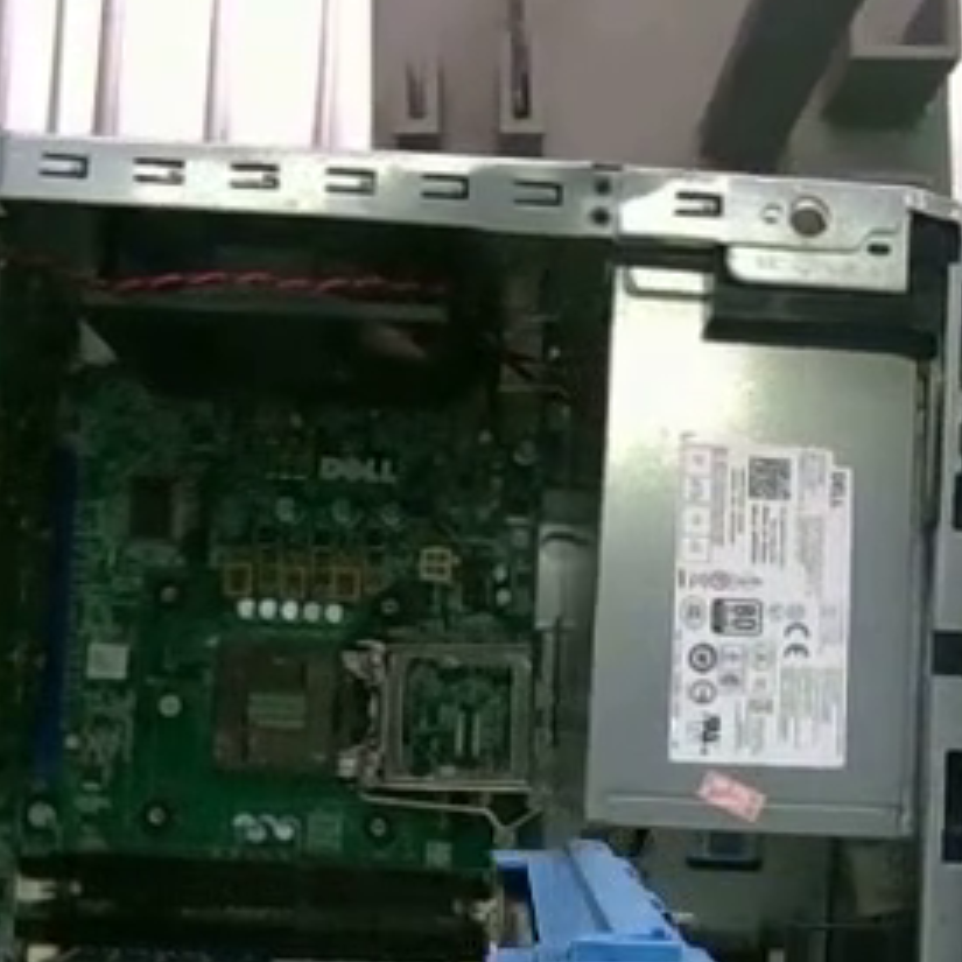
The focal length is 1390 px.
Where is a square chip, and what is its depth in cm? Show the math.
Position in the image: (271, 687)
Edge pixels: (278, 645), (278, 771)
Apparent size = 771 - 645 = 126 px
Actual size ≈ 4.2 cm
Depth = focal length × actual size / apparent size = 1390 × 4.2 / 126 = 46.3 cm
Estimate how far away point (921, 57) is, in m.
0.47
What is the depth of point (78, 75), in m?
0.50
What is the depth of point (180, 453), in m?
0.47
